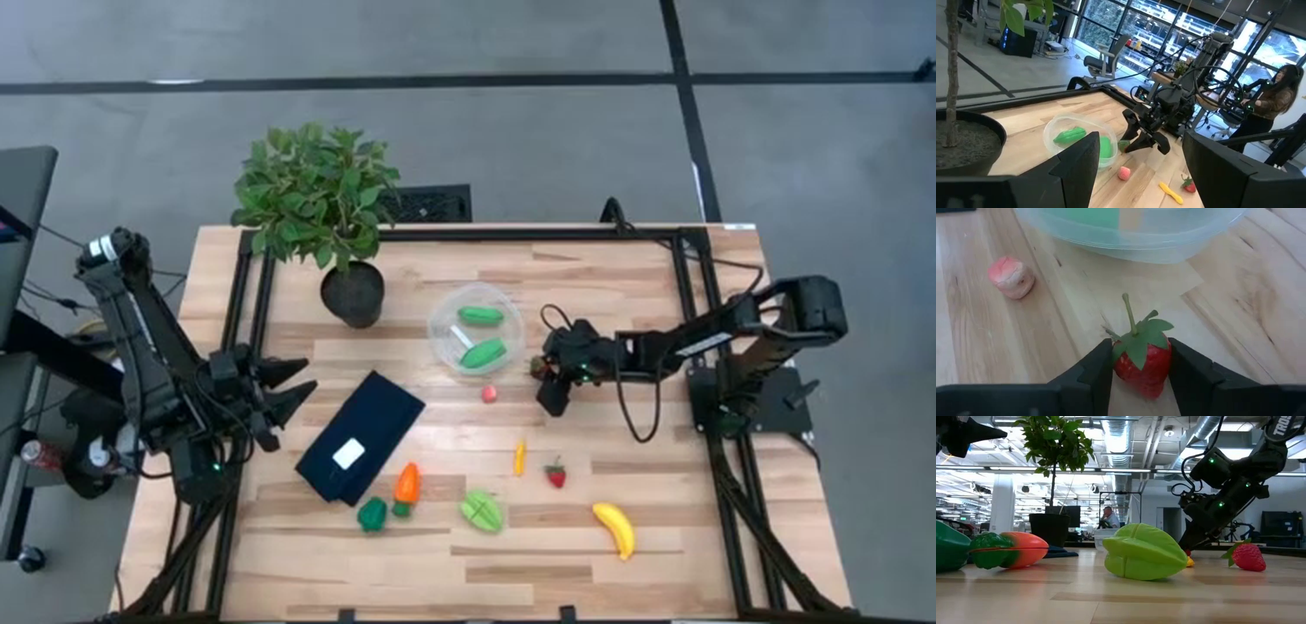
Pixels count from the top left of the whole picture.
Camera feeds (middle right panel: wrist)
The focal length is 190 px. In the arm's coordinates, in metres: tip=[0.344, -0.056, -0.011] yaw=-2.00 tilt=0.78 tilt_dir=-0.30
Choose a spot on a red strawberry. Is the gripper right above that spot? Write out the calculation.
Red strawberry: pixel (1144, 369)
Spot straight below the gripper: (1139, 344)
Error right in the image ≈ 0.002 m
Error up in the image ≈ -0.017 m
Image right, in the arm's axes = (cos(yaw), sin(yaw)) = (cos(-2.00), sin(-2.00)) = (-0.416, -0.909)
Image up, in the arm's axes = (-sin(yaw), cos(yaw)) = (0.909, -0.416)
Move = error right × image right + error up × image up = 0.002 × (-0.416, -0.909) + (-0.017) × (0.909, -0.416) = (-0.016, 0.005) m
Target = tip + move = (0.344, -0.056) + (-0.016, 0.005) = (0.328, -0.051) m
Length of the move = √((-0.016)² + 0.005²) = 0.017 m
Lined up (within 0.02 m)? 0.017 < 0.02, so yes
